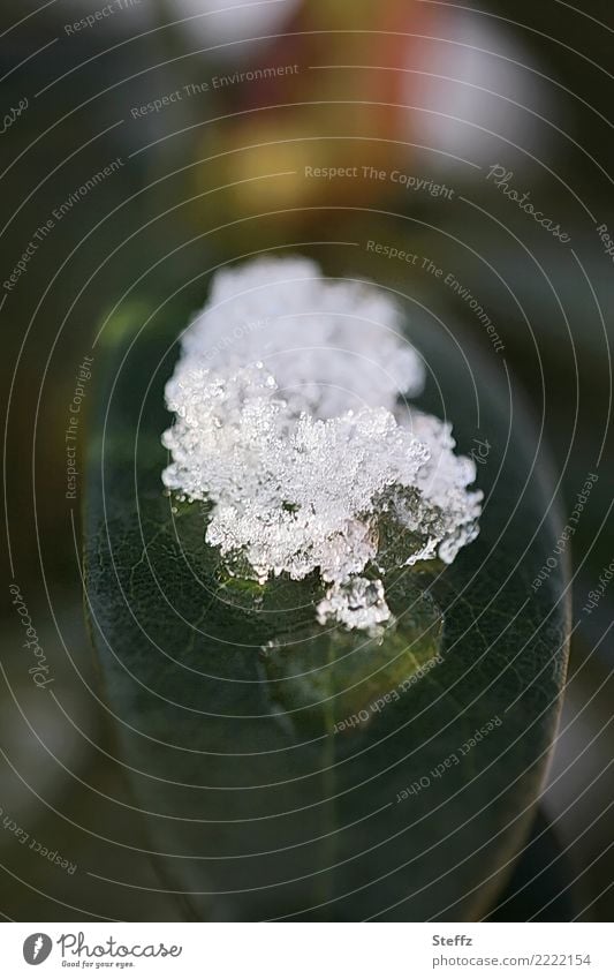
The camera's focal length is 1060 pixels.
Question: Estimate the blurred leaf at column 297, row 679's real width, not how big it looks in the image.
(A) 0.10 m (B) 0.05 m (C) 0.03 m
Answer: C

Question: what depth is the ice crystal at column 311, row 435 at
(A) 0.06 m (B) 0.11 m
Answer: A

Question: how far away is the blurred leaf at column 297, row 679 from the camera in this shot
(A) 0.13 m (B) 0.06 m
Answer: B

